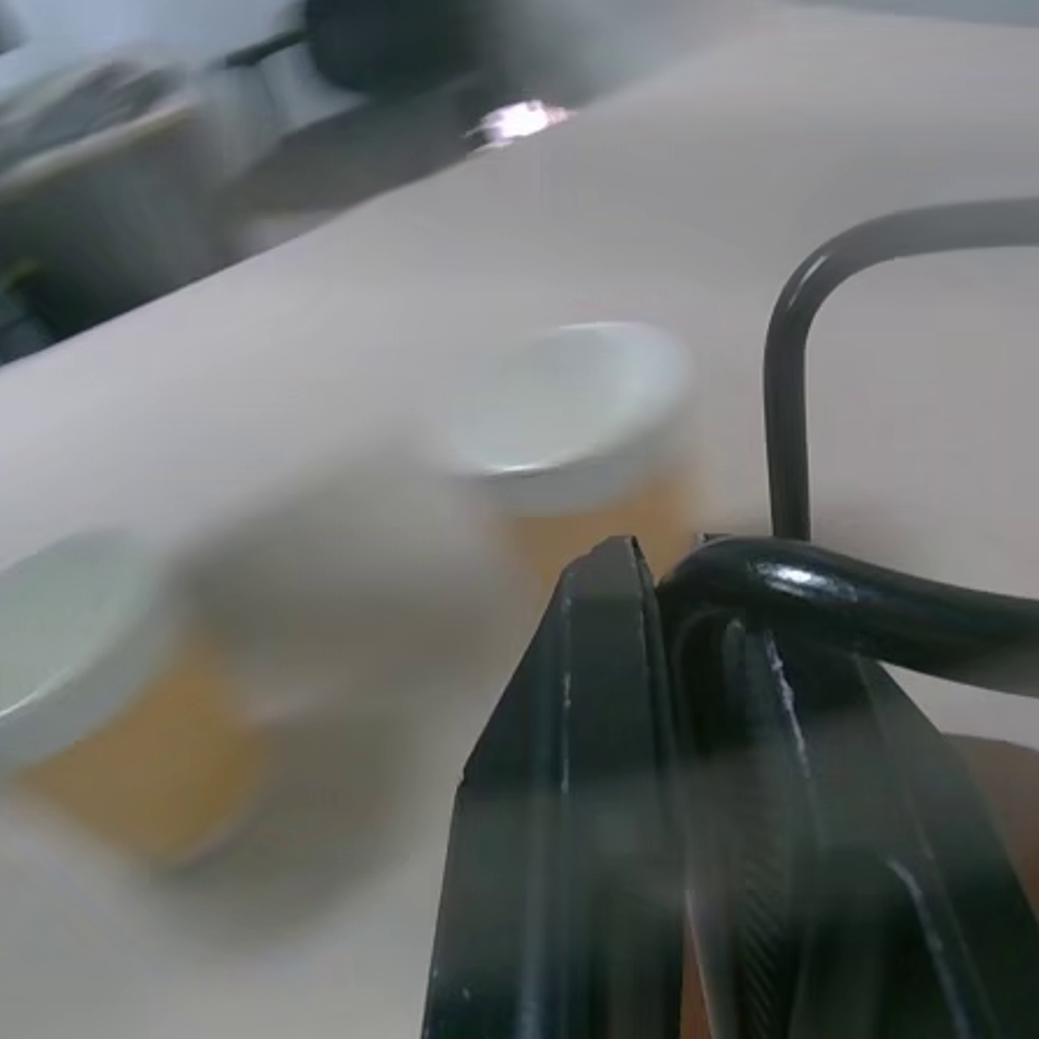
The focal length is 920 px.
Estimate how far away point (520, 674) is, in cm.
7.4
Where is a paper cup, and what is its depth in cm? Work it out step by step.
Position in the image: (66, 679)
Opposite edges: (43, 800), (154, 561)
Span in pixels = √((154 - 43)² + (800 - 561)²) = 264 px
Real span ≈ 7.0 cm
Distance from the camera = focal length · real span / span in pixels = 920 · 7.0 / 264 = 24.4 cm
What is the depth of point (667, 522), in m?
0.278
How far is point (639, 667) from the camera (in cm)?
7.0
